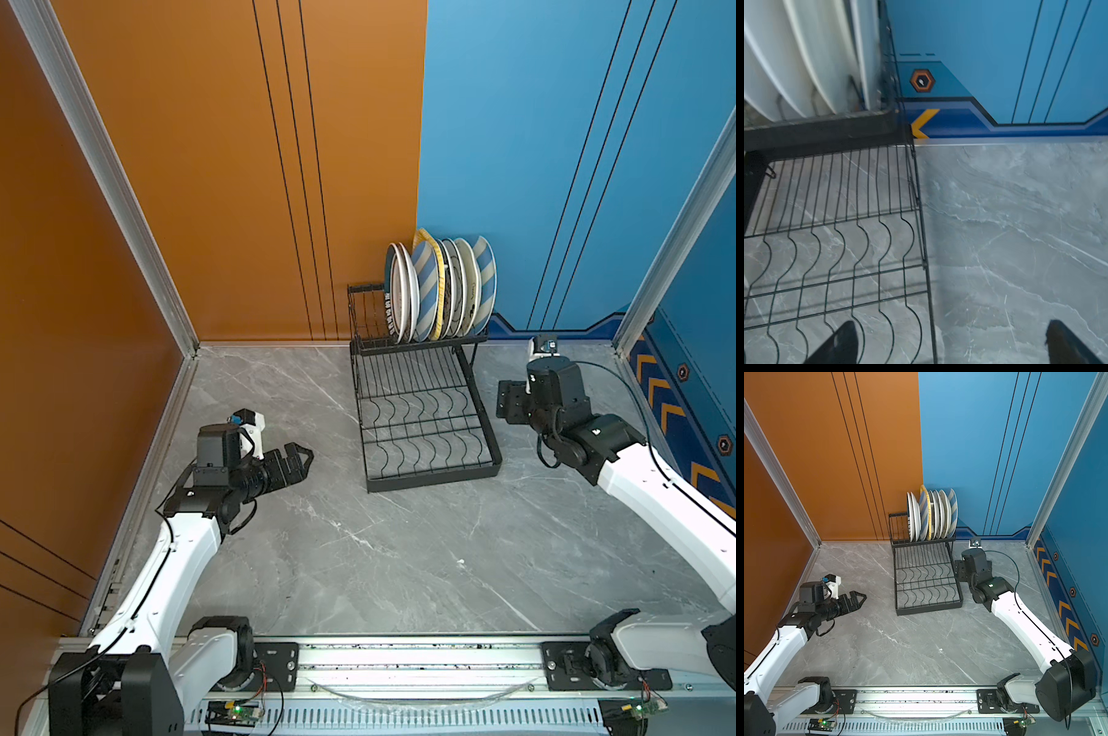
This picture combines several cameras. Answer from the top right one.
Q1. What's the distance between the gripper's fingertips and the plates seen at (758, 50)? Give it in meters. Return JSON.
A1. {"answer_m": 0.168}

